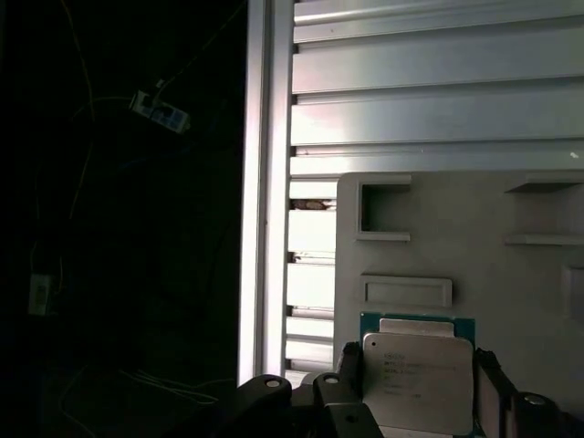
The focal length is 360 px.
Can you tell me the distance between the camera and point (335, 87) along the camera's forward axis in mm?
268

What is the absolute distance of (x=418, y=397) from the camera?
0.466 feet

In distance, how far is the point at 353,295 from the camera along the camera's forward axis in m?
0.253

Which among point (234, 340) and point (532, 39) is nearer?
point (532, 39)

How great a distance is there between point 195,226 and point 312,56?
3.112 ft

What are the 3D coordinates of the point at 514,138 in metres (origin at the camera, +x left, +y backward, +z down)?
(-0.148, -0.236, -0.058)

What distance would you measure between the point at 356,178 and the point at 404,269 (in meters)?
0.072

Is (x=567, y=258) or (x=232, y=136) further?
(x=232, y=136)

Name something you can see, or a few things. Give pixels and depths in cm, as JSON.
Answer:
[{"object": "gray plate", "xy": [474, 237], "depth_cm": 23.5}]

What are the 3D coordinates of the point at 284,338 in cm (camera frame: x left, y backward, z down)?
(0.5, -27.3, 8.5)

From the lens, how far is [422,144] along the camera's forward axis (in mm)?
251

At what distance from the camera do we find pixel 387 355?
147 millimetres

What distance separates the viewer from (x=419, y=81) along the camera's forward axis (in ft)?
0.828

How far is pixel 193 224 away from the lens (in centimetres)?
115.8

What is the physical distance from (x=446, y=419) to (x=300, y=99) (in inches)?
8.89

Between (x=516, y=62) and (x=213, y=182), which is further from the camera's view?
(x=213, y=182)

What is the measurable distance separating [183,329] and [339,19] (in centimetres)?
108.7

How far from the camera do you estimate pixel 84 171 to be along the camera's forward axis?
127.8 centimetres
